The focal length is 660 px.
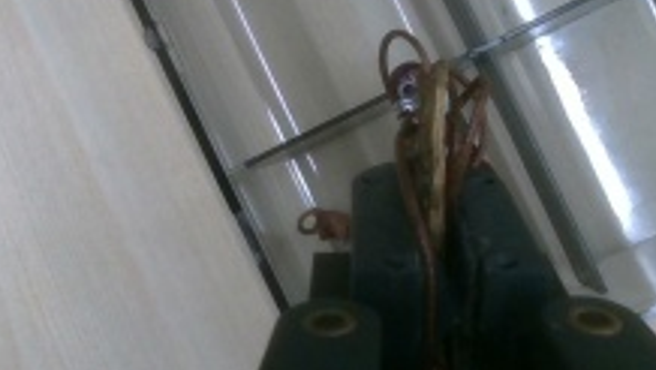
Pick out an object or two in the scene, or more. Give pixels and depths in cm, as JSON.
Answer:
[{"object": "thin divider", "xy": [323, 133], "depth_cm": 17.0}]

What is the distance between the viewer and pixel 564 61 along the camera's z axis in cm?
16.3

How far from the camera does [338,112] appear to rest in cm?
16.9

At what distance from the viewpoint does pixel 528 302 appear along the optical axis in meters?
0.07

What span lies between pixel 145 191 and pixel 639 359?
0.14 m

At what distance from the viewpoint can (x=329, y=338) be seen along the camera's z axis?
69 mm

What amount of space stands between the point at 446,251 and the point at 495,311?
0.67 inches

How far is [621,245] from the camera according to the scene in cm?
16.4

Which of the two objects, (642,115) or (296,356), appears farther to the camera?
(642,115)

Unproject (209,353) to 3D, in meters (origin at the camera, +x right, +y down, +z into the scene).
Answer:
(-0.031, 0.045, 0.176)

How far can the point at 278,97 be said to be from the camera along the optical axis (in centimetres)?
17.1

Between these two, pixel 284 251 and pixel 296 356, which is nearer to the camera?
pixel 296 356

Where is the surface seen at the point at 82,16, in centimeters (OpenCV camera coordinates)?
(-6.5, -4.5, 17.6)

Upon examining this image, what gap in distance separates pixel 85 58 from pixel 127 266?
0.185 ft

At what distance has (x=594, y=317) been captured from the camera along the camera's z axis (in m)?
0.07

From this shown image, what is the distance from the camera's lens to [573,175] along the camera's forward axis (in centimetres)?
16.5
